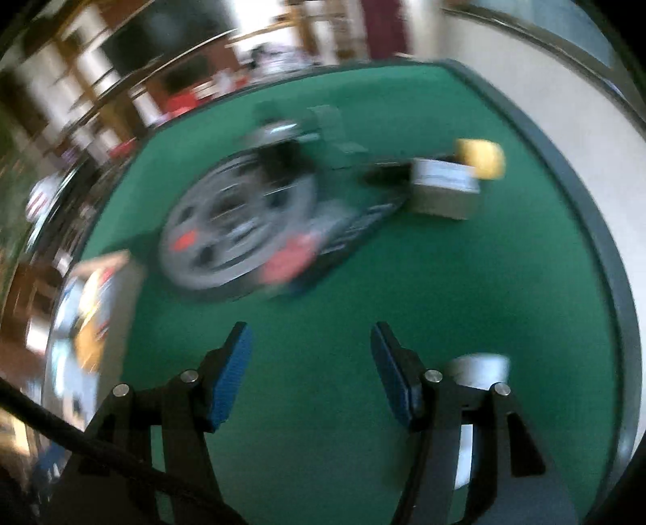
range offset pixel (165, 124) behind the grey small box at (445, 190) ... 385 mm
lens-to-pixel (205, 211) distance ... 269 mm
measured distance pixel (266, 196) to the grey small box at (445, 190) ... 173 mm
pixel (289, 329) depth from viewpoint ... 178 mm
